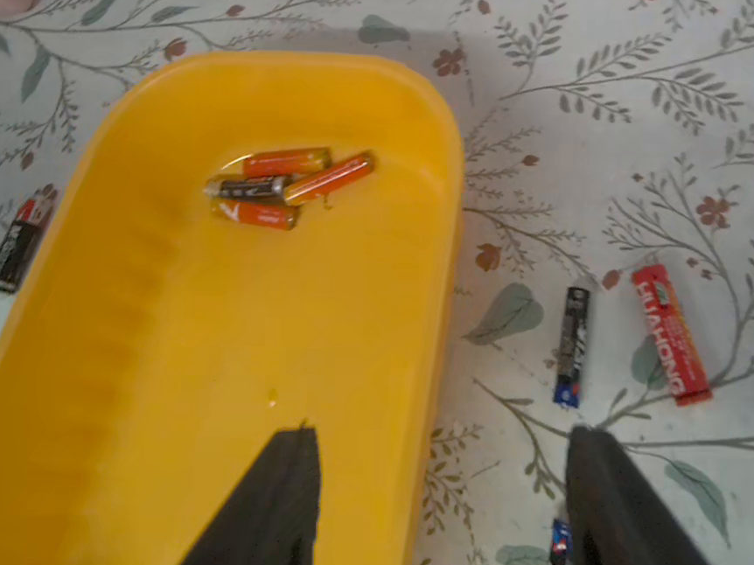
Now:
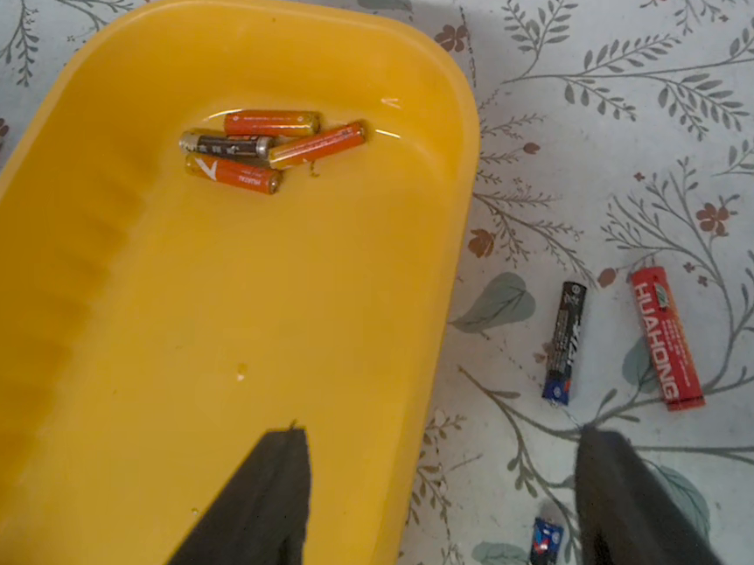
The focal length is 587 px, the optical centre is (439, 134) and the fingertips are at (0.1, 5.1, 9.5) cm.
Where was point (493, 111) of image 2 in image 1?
[492, 128]
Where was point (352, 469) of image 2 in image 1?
[365, 479]
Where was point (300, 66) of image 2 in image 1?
[305, 107]
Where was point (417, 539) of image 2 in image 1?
[443, 545]
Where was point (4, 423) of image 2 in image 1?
[68, 461]
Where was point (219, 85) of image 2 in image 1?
[235, 132]
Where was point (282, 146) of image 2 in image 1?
[296, 183]
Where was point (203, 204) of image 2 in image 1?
[229, 245]
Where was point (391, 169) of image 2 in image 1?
[397, 194]
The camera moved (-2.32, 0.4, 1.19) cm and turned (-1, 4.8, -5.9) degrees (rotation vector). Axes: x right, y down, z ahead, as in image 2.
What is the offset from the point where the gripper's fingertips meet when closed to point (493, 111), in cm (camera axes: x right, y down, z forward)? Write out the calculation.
In image 1: (492, 128)
Lens distortion: small
With the camera's turn undone = (492, 128) rotated by (1, -4.8, 5.9) degrees = (444, 121)
Shift in x = 444 - 493 = -49 px
Pixels from centre = 444 - 439 = 5 px
Depth = (focal length · move right - pixels from centre · move ahead) / shift = (587 · (-2.32) - 5 · 1.19) / (-49) = (-1361.84 - 5.95) / (-49) = -1367.79 / (-49) = 27.9 cm
Right of the camera = (x - centre x) · depth / focal length = (493 - 439) · 27.9 / 587 = 2.6 cm
Down from the camera = (y - centre y) · depth / focal length = (111 - 134) · 27.9 / 587 = -1.1 cm
Offset = (right, down, depth) - fingertips = (2.6, -1.1, 27.9) - (0.1, 5.1, 9.5) = (2.5, -6.2, 18.4) cm
Would closing now pinch that exact spot? no
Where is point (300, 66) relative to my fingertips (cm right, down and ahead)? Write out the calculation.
In image 1: (305, 107)
Lens distortion: small
With the camera's turn undone = (305, 107) rotated by (1, -4.8, 5.9) degrees = (256, 79)
Shift in x = 256 - 300 = -44 px
Pixels from centre = 256 - 439 = -183 px
Depth = (focal length · move right - pixels from centre · move ahead) / shift = (587 · (-2.32) - (-183) · 1.19) / (-44) = (-1361.84 - (-217.77)) / (-44) = -1144.07 / (-44) = 26.0 cm
Right of the camera ≈ -6.1 cm
Down from the camera ≈ -2.8 cm
Offset = (right, down, depth) - fingertips = (-6.1, -2.8, 26.0) - (0.1, 5.1, 9.5) = (-6.2, -7.9, 16.5) cm
Would closing now pinch that exact spot? no
